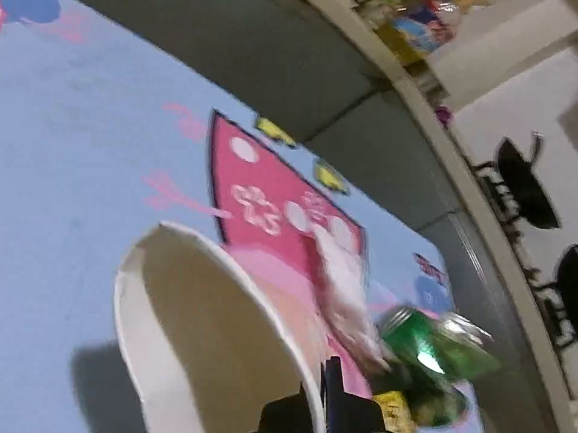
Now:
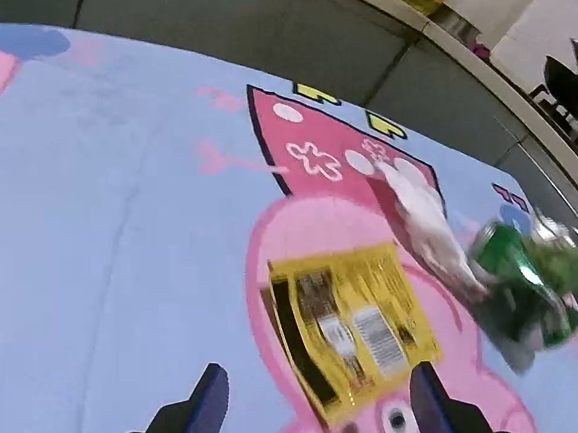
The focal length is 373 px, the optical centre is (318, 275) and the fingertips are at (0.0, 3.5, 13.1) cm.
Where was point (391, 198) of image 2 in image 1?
[318, 262]
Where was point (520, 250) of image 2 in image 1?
[426, 337]
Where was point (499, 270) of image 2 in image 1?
[402, 352]
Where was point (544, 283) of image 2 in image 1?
[442, 370]
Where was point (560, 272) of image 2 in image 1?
[459, 361]
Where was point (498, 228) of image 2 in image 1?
[411, 314]
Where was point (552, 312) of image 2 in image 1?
[443, 399]
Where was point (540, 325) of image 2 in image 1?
[429, 406]
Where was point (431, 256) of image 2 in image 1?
[341, 326]
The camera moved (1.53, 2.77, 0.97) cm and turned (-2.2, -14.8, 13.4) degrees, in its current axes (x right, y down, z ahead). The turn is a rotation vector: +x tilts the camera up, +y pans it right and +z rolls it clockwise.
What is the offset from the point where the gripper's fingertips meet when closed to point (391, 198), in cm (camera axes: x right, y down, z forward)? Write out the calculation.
Match in image 1: (318, 262)
Lens distortion: small
With the camera's turn undone = (318, 262) rotated by (2.2, 14.8, -13.4) degrees = (411, 236)
Disparity in y = 236 − 198 = 38 px
Pixels from centre = 236 − 275 = -39 px
Depth = (focal length × move down − pixels from centre × move ahead) / disparity = (373 × 2.77 − (-39) × 0.97) / 38 = (1033.21 − (-37.83)) / 38 = 1071.04 / 38 = 28.2 cm
Right of the camera ≈ 5.6 cm
Down from the camera ≈ -6.0 cm
Offset = (right, down, depth) − fingertips = (5.6, -6.0, 28.2) − (0.0, 3.5, 13.1) = (5.6, -9.5, 15.1) cm
Between the fingers? no
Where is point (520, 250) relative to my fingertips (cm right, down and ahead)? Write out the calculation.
Match in image 1: (426, 337)
Lens distortion: too large to triangulate
Depth by eye ≈ 22.9 cm
Right of the camera ≈ 13.8 cm
Down from the camera ≈ -1.7 cm
Offset = (right, down, depth) − fingertips = (13.8, -1.7, 22.9) − (0.0, 3.5, 13.1) = (13.8, -5.2, 9.8) cm
Between the fingers? no
